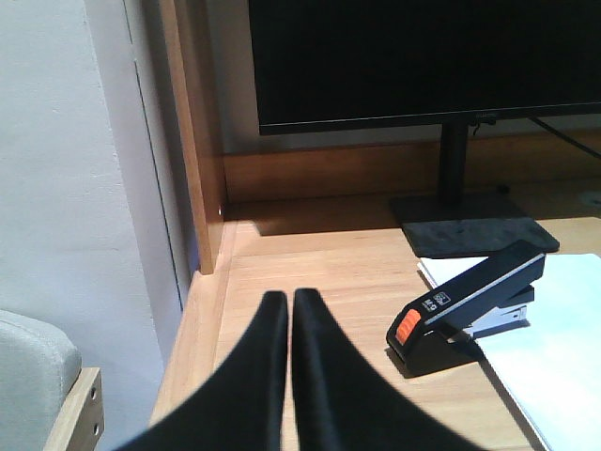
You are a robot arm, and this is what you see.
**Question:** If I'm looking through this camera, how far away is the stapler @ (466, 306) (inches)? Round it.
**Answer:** 15 in.

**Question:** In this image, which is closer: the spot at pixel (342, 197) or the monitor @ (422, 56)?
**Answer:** The monitor @ (422, 56).

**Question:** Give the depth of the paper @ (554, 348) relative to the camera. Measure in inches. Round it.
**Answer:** 16 in.

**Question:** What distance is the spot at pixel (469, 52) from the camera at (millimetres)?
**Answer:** 523 mm.

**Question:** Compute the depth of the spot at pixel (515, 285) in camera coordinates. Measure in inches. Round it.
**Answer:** 16 in.

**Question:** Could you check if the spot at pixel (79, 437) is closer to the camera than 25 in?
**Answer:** Yes.

